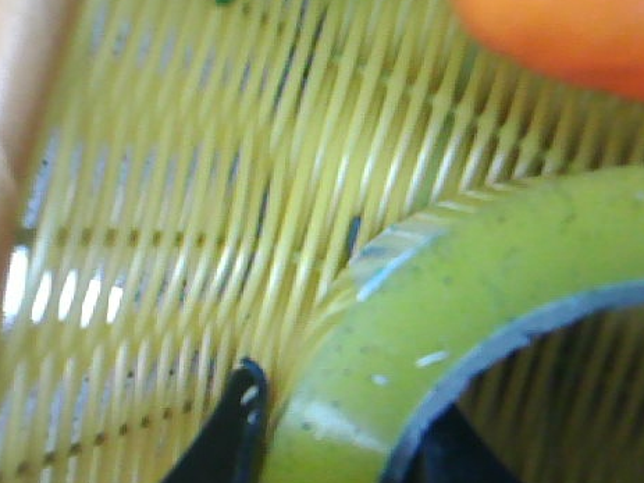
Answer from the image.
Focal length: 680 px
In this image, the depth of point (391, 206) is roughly 0.156 m.
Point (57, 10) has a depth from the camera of 0.096 m.
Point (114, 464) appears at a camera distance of 0.132 m.
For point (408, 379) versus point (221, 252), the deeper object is point (221, 252).
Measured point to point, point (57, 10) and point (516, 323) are 0.075 m apart.
